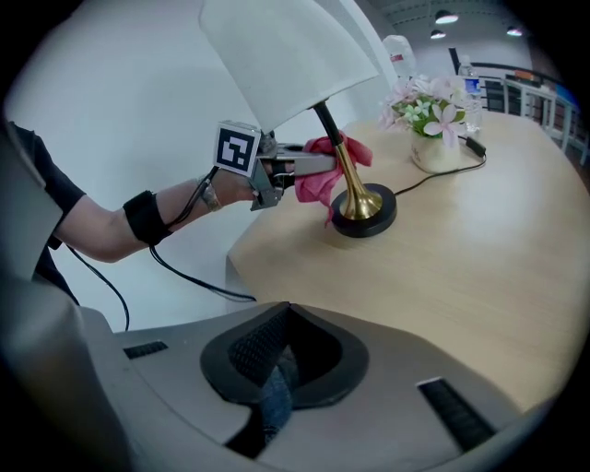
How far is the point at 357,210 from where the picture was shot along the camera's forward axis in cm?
22.8

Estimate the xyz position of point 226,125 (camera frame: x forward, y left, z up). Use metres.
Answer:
(0.144, 0.086, 0.142)

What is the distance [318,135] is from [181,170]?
62.7 centimetres

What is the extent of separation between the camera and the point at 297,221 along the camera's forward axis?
0.36 m

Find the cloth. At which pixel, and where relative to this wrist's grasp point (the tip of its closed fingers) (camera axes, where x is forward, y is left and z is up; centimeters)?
[317, 180], offset (11.1, -4.8, 14.2)

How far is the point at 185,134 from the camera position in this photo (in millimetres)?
313

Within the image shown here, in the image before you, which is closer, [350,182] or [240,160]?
[240,160]

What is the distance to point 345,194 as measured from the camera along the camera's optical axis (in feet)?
0.93

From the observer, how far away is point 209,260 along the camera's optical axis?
45.8 centimetres

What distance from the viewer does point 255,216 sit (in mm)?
523

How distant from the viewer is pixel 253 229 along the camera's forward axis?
18.60 inches

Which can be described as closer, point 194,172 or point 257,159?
point 257,159

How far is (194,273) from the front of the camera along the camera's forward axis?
1.415 ft

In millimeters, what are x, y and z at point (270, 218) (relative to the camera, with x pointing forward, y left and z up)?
(449, 71, 50)

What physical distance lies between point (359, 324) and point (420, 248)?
174 mm

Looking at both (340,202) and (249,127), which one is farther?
(340,202)

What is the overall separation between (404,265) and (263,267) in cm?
28.0

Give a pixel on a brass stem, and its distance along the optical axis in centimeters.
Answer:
[348, 168], 19.3 centimeters

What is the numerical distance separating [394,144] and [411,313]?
47.4cm
